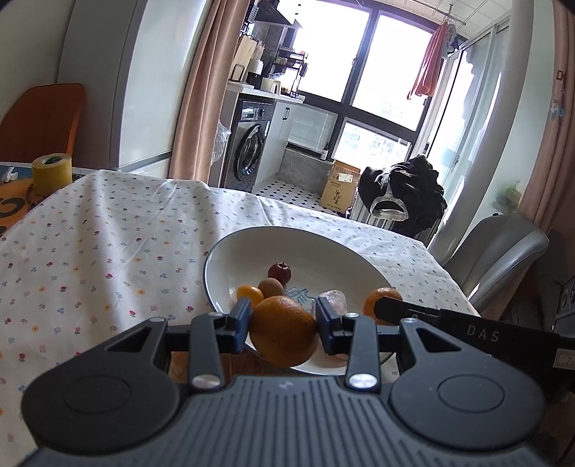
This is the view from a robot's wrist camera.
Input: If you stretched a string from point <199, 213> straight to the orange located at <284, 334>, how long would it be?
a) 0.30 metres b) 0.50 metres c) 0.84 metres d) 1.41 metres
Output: a
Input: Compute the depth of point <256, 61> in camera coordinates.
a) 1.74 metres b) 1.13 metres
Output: a
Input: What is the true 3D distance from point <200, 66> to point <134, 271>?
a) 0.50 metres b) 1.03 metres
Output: b
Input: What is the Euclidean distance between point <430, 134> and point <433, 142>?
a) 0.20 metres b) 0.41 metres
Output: a
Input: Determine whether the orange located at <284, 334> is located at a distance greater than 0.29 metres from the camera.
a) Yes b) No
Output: b
